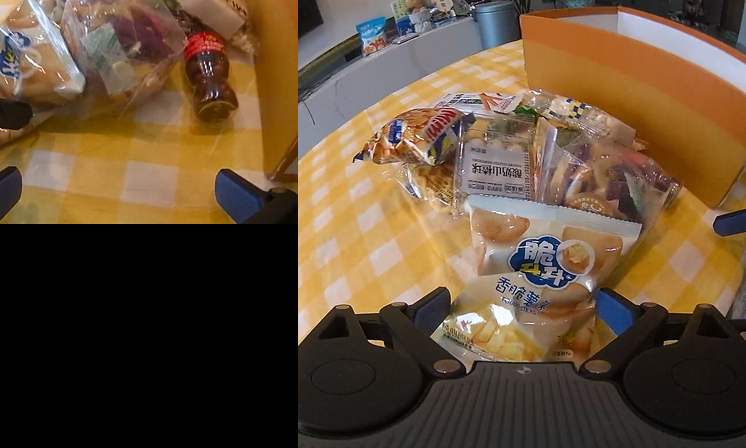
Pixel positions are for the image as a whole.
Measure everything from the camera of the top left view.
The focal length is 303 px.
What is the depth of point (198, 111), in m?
0.172
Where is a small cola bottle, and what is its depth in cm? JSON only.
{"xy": [208, 73], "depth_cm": 17.7}
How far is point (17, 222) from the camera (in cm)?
16.2
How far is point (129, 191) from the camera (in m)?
0.165
